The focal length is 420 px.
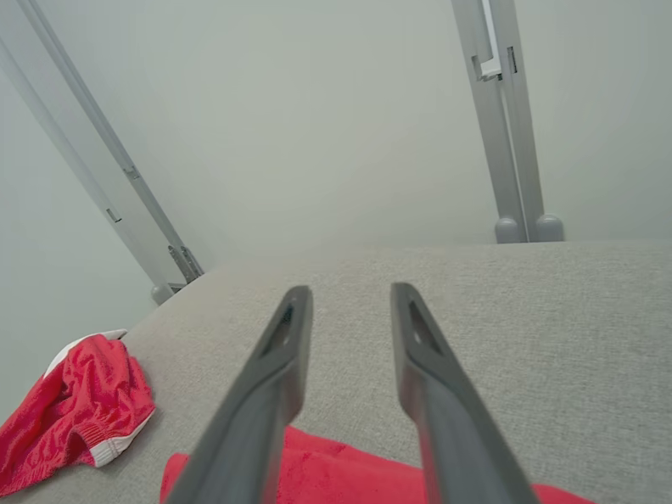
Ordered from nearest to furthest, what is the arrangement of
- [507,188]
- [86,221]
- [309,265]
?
[309,265] < [507,188] < [86,221]

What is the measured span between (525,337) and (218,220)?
982 mm

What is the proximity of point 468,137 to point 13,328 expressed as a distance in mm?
934

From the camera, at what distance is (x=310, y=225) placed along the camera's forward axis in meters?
0.97

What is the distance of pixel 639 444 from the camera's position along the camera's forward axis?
0.20 meters

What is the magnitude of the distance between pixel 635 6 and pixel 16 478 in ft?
2.67

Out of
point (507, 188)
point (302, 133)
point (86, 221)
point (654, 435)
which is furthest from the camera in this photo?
point (86, 221)

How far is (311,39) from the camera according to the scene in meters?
0.71

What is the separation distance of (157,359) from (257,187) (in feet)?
1.93

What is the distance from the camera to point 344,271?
48.6cm

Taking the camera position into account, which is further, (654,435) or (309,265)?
(309,265)

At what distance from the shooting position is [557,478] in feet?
0.67

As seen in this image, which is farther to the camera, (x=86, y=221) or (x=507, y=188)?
(x=86, y=221)

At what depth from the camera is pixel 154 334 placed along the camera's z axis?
1.773 feet

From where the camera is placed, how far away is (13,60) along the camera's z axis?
3.015 ft

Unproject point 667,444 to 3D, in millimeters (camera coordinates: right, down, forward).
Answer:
(164, 95, 199)

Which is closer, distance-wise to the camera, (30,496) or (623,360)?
(623,360)

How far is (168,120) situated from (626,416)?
1.07 metres

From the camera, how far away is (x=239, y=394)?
0.07 m

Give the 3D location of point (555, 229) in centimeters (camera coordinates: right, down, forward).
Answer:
(35.2, -3.6, 66.8)

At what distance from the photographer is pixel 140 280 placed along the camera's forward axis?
1.02 metres

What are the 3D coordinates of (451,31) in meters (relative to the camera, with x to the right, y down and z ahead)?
(0.165, -0.312, 0.596)

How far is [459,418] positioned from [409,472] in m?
0.17
